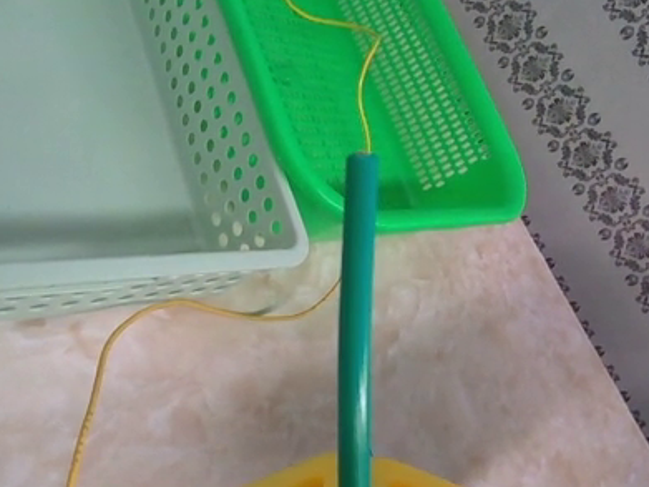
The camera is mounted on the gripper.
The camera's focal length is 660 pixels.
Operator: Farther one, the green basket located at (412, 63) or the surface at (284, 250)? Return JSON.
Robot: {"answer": "green basket located at (412, 63)"}
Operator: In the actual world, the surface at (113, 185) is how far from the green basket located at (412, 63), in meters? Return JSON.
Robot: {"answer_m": 0.314}
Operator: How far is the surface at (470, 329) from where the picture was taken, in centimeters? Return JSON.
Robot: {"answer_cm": 56.5}
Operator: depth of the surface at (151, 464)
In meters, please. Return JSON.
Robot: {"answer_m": 0.337}
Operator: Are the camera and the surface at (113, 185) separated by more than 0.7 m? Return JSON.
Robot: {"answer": false}
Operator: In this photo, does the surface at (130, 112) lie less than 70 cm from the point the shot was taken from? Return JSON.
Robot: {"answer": true}
